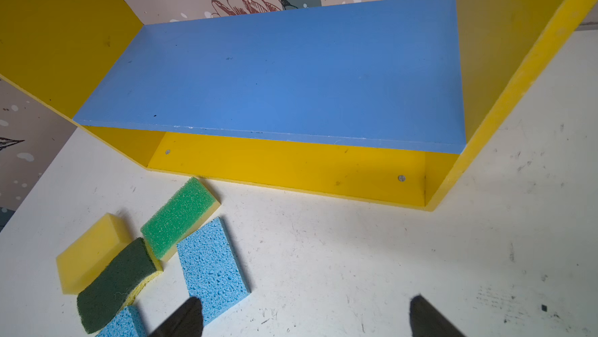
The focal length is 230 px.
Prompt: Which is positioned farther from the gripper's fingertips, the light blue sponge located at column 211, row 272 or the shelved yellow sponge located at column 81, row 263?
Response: the shelved yellow sponge

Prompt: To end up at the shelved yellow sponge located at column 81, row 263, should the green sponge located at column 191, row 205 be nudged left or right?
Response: left

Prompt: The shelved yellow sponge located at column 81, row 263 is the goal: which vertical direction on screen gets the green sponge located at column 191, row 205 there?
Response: down

